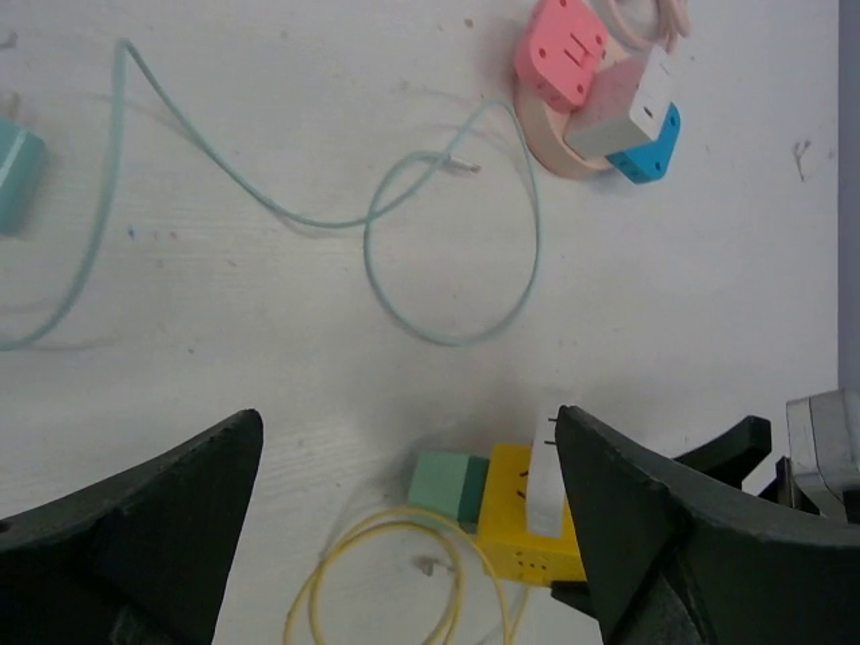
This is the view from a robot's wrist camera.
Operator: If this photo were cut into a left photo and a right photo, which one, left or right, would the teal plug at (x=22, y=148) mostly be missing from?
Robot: Right.
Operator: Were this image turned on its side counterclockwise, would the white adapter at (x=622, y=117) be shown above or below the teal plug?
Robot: Above.
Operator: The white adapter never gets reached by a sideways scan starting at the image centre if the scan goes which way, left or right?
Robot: Left.
